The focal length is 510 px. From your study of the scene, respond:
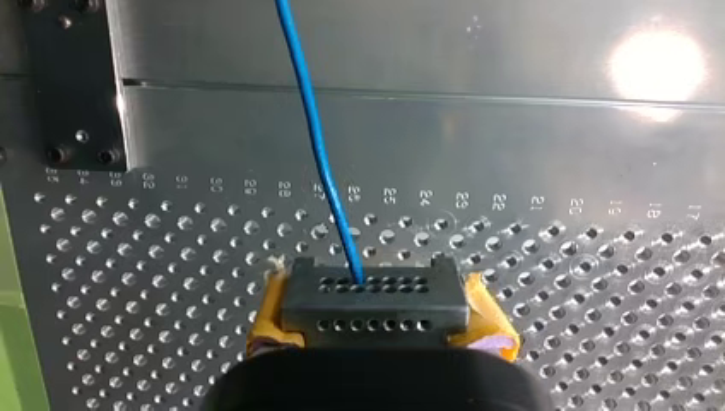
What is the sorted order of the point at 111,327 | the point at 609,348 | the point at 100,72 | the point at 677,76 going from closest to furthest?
the point at 677,76 < the point at 100,72 < the point at 609,348 < the point at 111,327

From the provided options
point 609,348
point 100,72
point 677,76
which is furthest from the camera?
point 609,348

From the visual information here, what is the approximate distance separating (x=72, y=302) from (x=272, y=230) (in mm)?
147

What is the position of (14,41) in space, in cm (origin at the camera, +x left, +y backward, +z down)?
(19.0, -27.9, -9.7)

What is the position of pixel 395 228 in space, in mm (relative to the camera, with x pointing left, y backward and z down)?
(-18, -292, 5)

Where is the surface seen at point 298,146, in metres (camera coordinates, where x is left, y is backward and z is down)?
(0.037, -0.282, -0.040)

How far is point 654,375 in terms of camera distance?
1.006 feet

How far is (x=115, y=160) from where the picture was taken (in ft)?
0.946

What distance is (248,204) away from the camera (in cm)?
29.7

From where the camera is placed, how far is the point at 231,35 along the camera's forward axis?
266mm

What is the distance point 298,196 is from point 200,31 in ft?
0.325

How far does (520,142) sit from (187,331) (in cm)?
23.3

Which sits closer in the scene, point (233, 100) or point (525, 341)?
point (233, 100)

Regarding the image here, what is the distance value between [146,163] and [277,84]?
0.299ft

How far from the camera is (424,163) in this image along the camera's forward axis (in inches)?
10.95

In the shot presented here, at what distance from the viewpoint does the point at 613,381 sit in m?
0.311

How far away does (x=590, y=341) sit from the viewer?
306mm

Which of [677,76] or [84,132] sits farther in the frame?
[84,132]

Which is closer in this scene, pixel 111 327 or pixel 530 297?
pixel 530 297

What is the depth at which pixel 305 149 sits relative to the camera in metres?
0.282

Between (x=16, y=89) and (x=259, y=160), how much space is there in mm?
141

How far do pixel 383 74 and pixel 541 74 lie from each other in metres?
0.078

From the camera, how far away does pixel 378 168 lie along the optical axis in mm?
282
